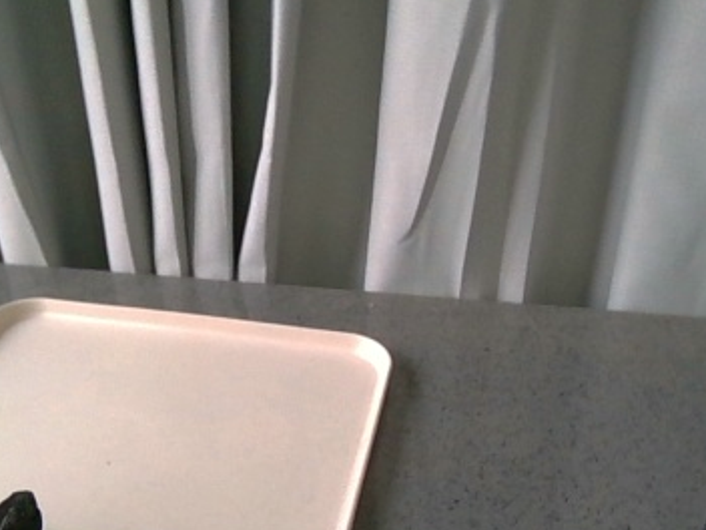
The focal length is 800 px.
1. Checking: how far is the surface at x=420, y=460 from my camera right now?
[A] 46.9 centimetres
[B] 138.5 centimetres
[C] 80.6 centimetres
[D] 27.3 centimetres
A
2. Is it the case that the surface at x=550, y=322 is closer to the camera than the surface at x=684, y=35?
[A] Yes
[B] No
B
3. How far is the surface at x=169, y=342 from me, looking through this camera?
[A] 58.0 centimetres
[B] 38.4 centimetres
A
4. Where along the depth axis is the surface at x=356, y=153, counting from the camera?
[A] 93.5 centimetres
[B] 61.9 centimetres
B
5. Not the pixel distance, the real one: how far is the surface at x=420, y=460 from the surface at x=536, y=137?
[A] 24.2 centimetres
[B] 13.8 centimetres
A
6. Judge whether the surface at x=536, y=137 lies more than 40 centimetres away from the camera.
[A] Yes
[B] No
A
